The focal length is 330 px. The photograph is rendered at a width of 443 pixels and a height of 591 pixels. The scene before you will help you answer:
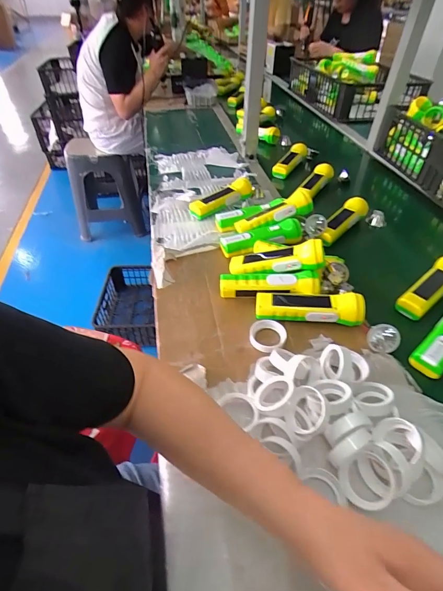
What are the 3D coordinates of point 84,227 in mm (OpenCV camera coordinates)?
(-628, -310, 1494)

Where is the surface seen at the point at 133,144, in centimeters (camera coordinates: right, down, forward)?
(-31.9, -54.8, 118.2)

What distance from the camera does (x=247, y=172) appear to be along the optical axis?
776mm

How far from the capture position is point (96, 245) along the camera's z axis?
1.582m

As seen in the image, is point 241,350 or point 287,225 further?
point 287,225

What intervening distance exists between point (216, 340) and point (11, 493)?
340 millimetres

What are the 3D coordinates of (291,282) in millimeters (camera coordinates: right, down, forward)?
(114, -21, 528)

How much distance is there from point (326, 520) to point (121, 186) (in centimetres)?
134.6

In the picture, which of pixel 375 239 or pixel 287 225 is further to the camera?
pixel 375 239

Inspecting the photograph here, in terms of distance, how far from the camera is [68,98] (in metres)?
1.145

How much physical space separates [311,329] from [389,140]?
591 mm

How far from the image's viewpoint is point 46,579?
16.5 centimetres

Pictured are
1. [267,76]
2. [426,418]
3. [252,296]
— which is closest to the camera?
[426,418]

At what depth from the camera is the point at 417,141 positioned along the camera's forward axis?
73.2 cm

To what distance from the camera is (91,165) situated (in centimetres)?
117.2

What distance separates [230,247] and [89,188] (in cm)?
126.6

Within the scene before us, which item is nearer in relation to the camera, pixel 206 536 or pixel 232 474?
pixel 232 474

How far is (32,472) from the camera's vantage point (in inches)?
7.52

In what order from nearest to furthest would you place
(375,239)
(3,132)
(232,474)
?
(232,474)
(375,239)
(3,132)

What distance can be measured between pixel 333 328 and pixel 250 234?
232mm

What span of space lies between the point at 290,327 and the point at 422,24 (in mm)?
750

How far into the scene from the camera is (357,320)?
19.11 inches

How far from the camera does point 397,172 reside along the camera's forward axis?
83.7cm
